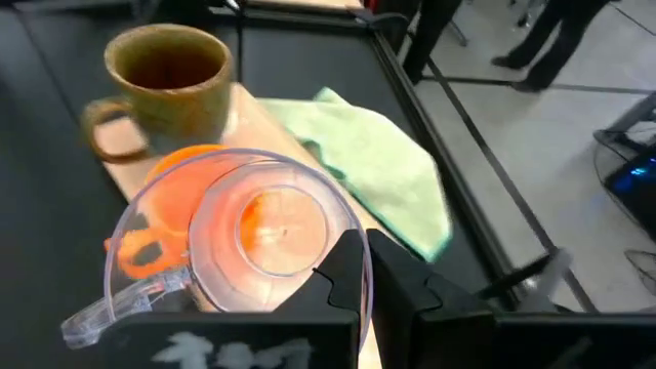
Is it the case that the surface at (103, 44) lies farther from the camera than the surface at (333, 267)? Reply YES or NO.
YES.
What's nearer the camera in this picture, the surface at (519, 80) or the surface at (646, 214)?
surface at (646, 214)
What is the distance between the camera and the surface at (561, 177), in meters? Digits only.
2.212
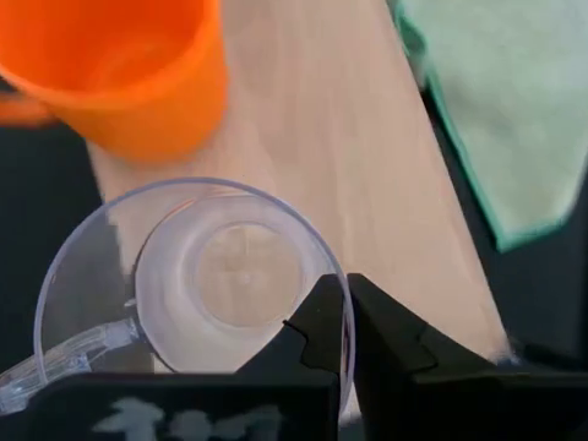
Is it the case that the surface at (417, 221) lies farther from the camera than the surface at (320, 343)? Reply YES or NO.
YES.
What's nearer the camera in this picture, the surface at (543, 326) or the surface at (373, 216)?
surface at (373, 216)
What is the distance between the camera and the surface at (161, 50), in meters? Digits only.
0.227
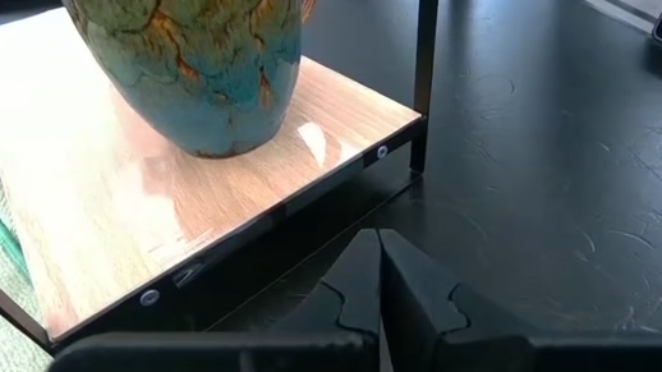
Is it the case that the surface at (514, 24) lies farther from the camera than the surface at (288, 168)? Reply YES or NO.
YES.
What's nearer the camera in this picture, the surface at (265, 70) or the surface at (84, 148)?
surface at (265, 70)
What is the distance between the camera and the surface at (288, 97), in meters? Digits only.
0.216
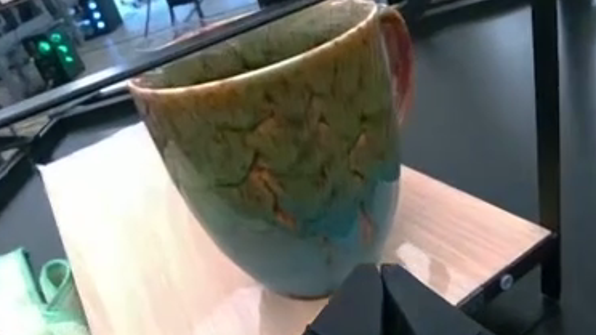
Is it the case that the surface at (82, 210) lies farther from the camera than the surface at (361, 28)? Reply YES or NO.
YES.
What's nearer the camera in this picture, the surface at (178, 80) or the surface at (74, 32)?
surface at (178, 80)
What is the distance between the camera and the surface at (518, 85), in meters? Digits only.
0.472
